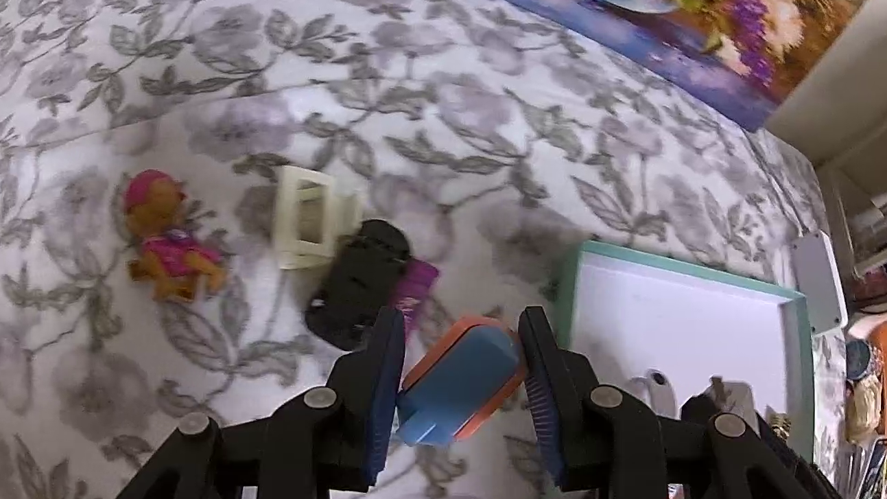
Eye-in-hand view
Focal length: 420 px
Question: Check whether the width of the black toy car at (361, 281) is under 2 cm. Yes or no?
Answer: no

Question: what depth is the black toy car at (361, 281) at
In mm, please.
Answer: approx. 214 mm

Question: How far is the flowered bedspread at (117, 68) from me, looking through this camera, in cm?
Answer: approx. 24.2 cm

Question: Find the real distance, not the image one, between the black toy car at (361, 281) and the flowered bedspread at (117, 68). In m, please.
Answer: approx. 0.270 m

